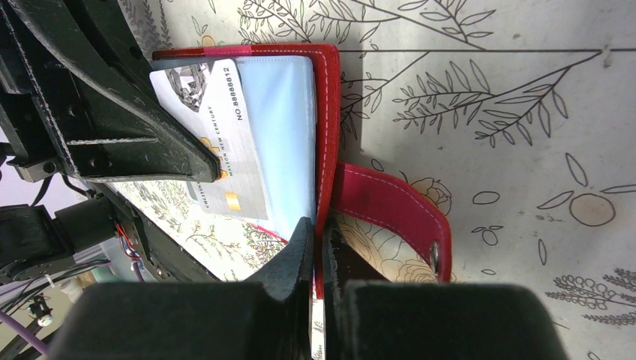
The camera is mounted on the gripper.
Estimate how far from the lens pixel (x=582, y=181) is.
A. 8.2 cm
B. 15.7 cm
A
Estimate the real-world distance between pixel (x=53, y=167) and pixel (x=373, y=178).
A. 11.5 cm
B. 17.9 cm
B
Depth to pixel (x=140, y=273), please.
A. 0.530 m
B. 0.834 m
A
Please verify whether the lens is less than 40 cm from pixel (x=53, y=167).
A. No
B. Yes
B
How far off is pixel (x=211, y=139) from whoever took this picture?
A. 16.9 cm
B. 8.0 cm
A
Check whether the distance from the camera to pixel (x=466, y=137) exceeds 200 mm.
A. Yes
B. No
B
